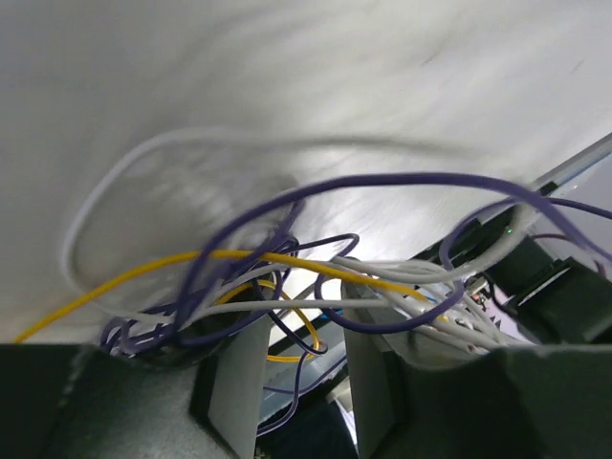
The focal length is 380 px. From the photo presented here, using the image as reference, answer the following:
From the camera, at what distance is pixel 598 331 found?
34.0 cm

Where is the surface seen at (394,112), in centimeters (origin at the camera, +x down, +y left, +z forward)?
(-3.5, -2.5, 10.3)

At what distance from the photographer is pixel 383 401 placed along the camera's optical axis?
0.07 m

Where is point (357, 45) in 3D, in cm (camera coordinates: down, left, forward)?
(-3.9, -1.1, 7.4)

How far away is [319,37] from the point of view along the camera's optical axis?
0.07 m

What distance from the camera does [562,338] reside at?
34.9 cm

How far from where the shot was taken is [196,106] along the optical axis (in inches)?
2.54

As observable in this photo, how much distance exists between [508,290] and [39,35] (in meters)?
0.44

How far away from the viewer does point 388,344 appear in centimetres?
7.7

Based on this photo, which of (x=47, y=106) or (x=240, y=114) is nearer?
(x=47, y=106)

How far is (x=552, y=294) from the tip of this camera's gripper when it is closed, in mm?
353

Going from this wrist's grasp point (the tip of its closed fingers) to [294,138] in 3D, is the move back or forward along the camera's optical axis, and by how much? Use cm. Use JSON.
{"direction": "back", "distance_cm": 6.2}

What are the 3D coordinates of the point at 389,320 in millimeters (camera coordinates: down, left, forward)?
(20, -21, 93)

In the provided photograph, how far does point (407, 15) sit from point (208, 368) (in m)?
0.08

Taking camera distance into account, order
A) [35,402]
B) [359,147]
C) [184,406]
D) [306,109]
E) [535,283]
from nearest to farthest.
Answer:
[35,402] < [184,406] < [306,109] < [359,147] < [535,283]

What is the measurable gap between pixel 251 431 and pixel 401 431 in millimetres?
65

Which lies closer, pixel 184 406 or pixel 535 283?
pixel 184 406

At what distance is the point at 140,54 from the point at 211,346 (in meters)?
0.05

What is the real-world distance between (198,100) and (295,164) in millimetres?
37

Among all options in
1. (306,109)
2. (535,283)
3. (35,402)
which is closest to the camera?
(35,402)

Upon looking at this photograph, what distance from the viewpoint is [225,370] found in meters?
0.08

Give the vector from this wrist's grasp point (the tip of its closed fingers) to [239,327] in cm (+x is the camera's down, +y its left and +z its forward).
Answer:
(0.4, 1.4, -5.7)

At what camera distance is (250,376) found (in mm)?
108

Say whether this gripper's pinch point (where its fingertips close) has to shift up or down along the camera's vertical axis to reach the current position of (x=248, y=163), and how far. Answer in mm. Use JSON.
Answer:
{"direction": "up", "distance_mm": 35}

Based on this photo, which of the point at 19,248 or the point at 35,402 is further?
the point at 19,248

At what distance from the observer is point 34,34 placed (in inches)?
1.71
